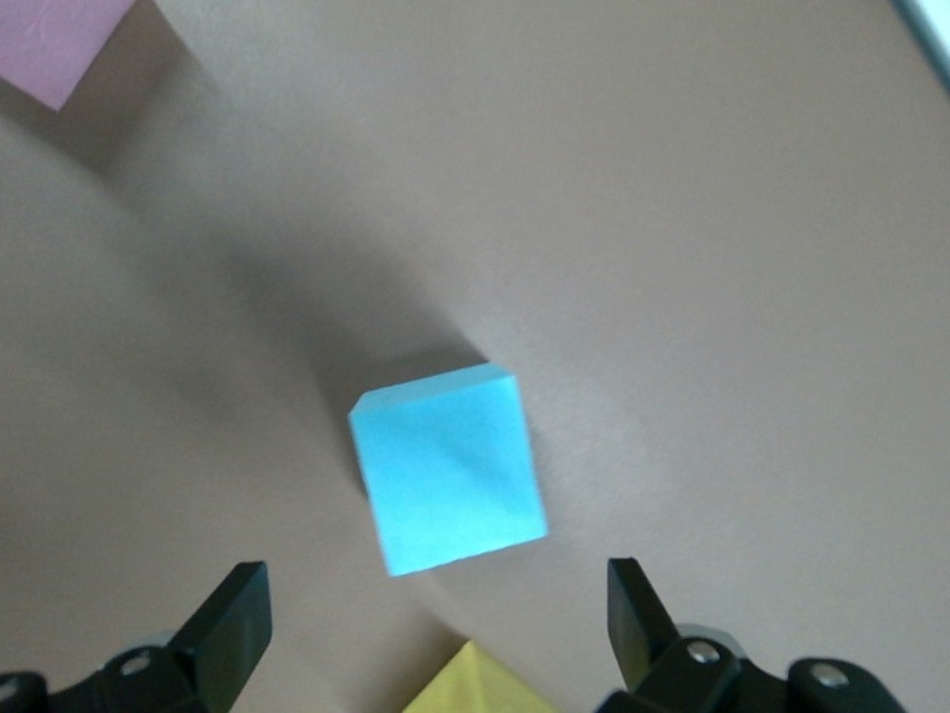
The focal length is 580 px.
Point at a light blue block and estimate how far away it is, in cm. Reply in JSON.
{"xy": [443, 446], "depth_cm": 20.1}
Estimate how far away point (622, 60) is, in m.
0.26
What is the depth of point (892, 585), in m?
0.29
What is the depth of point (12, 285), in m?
0.24
